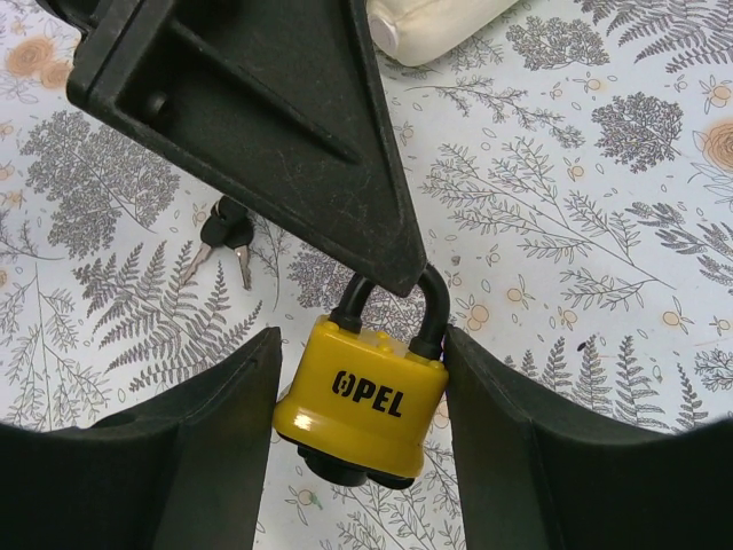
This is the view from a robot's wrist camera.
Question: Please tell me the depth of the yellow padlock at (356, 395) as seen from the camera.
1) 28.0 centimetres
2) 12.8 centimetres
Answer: 2

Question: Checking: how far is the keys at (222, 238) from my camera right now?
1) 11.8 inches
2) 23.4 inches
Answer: 1

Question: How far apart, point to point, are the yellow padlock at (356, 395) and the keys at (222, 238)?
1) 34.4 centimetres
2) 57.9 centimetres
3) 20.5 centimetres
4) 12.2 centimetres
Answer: 3

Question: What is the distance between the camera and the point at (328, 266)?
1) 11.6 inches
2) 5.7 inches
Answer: 1

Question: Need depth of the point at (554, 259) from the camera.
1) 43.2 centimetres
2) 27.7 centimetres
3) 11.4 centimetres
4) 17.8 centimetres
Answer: 2

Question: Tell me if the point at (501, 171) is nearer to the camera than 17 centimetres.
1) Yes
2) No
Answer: 2

